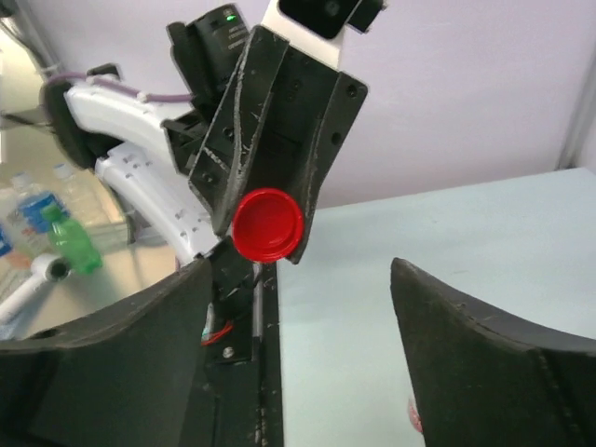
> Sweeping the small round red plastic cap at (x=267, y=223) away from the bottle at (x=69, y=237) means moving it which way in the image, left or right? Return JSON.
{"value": "right"}
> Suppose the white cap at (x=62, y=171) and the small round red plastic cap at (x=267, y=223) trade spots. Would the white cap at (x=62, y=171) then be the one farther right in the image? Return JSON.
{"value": "yes"}
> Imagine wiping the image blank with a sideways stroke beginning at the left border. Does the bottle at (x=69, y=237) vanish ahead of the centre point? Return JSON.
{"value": "yes"}
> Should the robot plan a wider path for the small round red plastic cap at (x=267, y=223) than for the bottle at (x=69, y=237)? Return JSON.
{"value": "no"}
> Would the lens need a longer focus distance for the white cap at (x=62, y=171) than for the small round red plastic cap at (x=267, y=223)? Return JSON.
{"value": "yes"}
